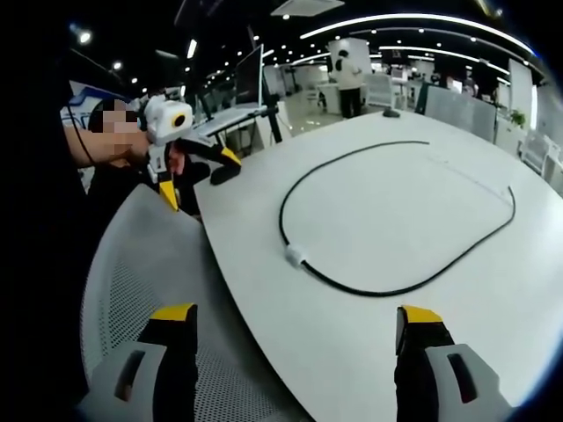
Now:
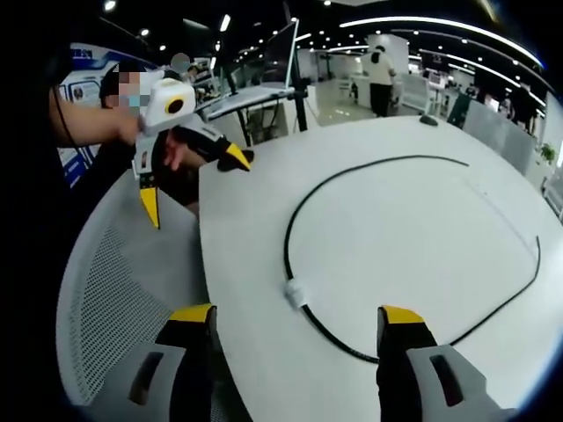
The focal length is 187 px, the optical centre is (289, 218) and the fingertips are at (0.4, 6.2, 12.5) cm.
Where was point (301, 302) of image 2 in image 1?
[300, 259]
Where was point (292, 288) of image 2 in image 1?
[290, 250]
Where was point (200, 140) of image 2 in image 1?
[198, 147]
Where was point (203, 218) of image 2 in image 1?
[207, 220]
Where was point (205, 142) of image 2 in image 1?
[202, 149]
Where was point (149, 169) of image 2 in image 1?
[164, 169]
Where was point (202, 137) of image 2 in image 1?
[200, 145]
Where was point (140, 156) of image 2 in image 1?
[155, 161]
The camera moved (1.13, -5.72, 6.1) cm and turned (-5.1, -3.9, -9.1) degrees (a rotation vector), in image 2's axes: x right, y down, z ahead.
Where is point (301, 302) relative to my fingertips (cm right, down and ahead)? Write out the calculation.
In image 1: (300, 259)
Lens distortion: too large to triangulate
Estimated depth: about 18.4 cm
Right of the camera: about 1.2 cm
Down from the camera: about 8.9 cm
Offset = (right, down, depth) - fingertips = (1.2, 8.9, 18.4) - (0.4, 6.2, 12.5) = (0.8, 2.7, 5.9) cm
Is that point where the fingertips would close? no
